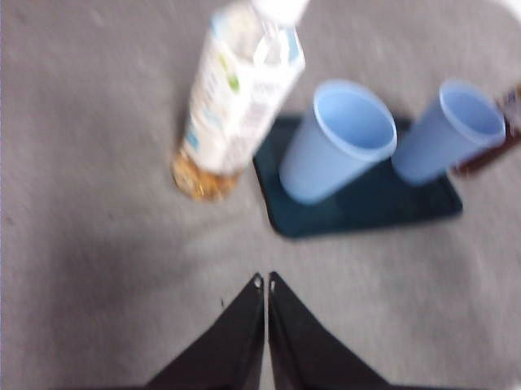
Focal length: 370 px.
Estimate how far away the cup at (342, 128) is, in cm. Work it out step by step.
Real span: about 12.2 cm
Edges: (280, 169), (382, 103)
Span in pixels = sqrt((382 - 280)^2 + (169 - 103)^2) = 121 px
Distance = focal length * real span / span in pixels = 370 * 12.2 / 121 = 37.3 cm
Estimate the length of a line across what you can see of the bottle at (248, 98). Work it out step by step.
Real span: about 6.7 cm
Edges: (194, 83), (280, 107)
Span in pixels = sqrt((280 - 194)^2 + (107 - 83)^2) = 89 px
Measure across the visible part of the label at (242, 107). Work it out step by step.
Real span: about 6.6 cm
Edges: (191, 93), (274, 117)
Span in pixels = sqrt((274 - 191)^2 + (117 - 93)^2) = 86 px
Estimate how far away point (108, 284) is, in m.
0.308
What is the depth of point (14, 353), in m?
0.264
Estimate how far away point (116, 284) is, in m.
0.310
